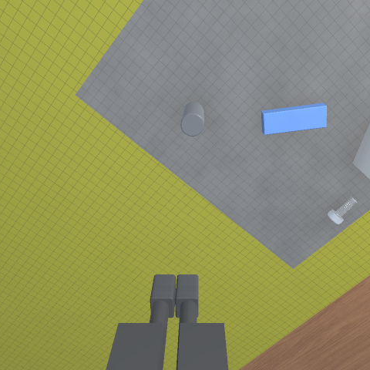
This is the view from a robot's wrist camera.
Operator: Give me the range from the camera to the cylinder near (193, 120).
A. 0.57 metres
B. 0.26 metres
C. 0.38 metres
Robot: C. 0.38 metres
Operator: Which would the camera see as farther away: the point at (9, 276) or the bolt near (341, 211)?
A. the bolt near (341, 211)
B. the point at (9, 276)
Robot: B. the point at (9, 276)
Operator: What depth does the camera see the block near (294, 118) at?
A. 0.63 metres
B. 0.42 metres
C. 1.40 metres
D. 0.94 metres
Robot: B. 0.42 metres
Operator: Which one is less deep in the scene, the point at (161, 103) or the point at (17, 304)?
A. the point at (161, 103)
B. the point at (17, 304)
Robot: A. the point at (161, 103)
